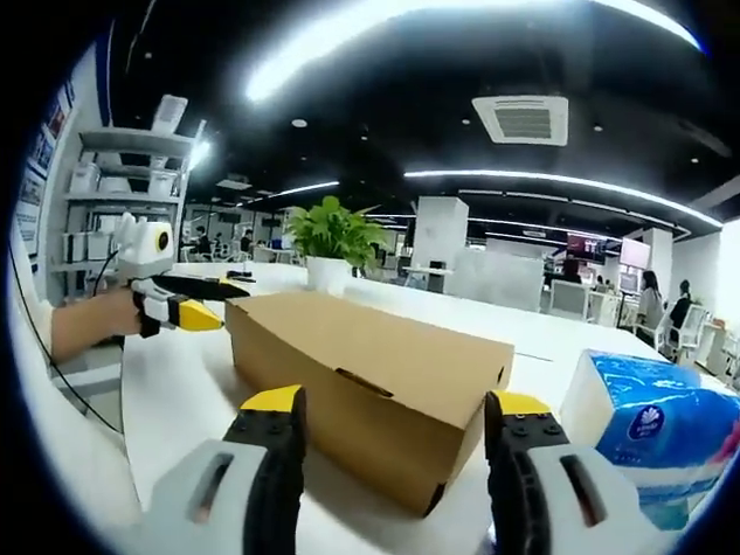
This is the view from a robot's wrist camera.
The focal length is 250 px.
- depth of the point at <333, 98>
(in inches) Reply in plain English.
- The point at <333, 98> has a depth from the camera of 87.7 inches.
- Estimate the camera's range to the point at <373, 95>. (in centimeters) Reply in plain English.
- The point at <373, 95> sits 212.0 centimeters from the camera.
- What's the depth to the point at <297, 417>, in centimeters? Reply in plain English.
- The depth of the point at <297, 417> is 8.5 centimeters.
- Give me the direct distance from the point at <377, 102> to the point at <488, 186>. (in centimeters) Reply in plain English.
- From the point at <377, 102> to the point at <488, 186> it is 302.5 centimeters.
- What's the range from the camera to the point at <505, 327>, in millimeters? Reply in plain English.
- The distance between the lens and the point at <505, 327> is 611 millimeters.
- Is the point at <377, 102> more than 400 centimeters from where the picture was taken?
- no
